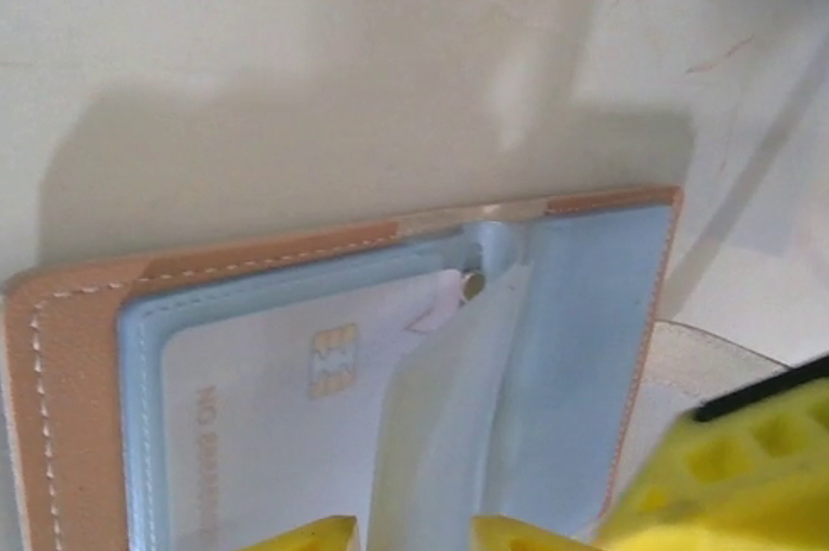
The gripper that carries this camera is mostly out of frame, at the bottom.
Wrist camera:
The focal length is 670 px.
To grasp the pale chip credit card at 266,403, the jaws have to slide left.
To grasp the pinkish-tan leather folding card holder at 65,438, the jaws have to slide left.
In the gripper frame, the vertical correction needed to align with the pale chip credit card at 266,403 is 0.016 m up.
